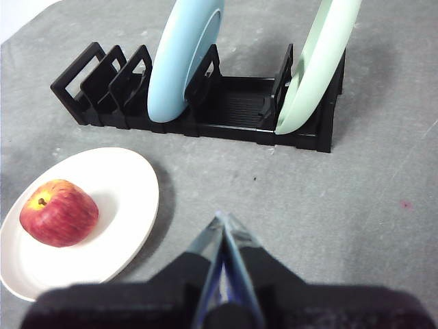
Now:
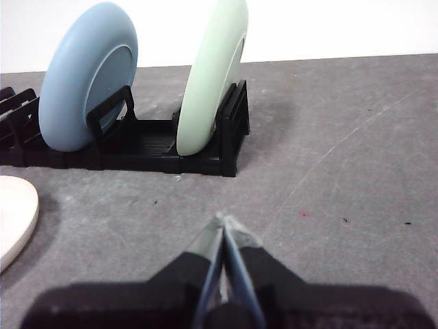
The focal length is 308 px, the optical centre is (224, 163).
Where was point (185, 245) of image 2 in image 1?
[289, 228]
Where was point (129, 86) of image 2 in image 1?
[215, 44]
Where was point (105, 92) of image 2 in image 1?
[197, 64]
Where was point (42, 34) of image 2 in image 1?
out of view
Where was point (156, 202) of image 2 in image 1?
[255, 179]
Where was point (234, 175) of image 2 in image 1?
[329, 151]
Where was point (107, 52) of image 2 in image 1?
[203, 30]
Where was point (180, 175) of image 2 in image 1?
[273, 148]
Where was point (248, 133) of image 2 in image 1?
[340, 92]
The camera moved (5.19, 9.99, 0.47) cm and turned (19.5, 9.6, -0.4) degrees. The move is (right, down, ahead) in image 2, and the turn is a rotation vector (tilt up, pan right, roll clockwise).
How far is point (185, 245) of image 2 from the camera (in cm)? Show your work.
Match in image 1: (289, 228)
Lens distortion: small
Without the rotation = (289, 228) rotated by (-19.5, -9.6, 0.4) degrees = (241, 349)
Disparity in y = 349 − 245 = 104 px
Pixels from centre = 349 − 163 = 186 px
Depth = (focal length × move down − pixels from centre × move ahead) ÷ disparity = (308 × 9.99 − 186 × 0.47) ÷ 104 = (3076.92 − 87.42) ÷ 104 = 2989.5 ÷ 104 = 28.7 cm
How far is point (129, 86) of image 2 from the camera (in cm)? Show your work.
Match in image 1: (215, 44)
Lens distortion: small
Without the rotation = (215, 44) rotated by (-19.5, -9.6, 0.4) degrees = (165, 153)
Disparity in y = 153 − 86 = 67 px
Pixels from centre = 153 − 163 = -10 px
Depth = (focal length × move down − pixels from centre × move ahead) ÷ disparity = (308 × 9.99 − (-10) × 0.47) ÷ 67 = (3076.92 − (-4.7)) ÷ 67 = 3081.62 ÷ 67 = 46.0 cm
